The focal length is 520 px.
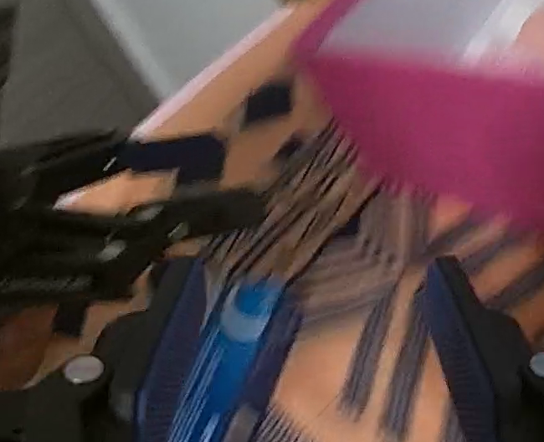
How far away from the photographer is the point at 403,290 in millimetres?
254

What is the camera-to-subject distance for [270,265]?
314mm

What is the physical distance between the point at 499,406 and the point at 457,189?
198 mm

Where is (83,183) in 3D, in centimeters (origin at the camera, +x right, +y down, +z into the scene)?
(-9.6, -1.7, 24.9)

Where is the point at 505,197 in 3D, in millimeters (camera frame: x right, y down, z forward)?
(109, -9, 225)

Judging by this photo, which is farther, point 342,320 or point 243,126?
point 243,126

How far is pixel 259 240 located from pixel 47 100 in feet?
4.074

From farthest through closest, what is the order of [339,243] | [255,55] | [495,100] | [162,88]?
1. [162,88]
2. [255,55]
3. [339,243]
4. [495,100]

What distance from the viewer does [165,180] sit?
442 millimetres

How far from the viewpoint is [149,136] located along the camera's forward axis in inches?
20.83

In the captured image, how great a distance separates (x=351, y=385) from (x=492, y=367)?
166mm

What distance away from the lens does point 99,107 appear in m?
1.448

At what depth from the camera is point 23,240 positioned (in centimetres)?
17.8

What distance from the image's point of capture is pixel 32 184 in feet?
0.733

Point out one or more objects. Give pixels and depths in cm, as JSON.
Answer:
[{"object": "carton", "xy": [225, 386], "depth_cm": 23.5}]

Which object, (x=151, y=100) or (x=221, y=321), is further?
(x=151, y=100)

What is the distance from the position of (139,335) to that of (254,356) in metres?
0.158

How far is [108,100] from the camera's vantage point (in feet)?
4.787
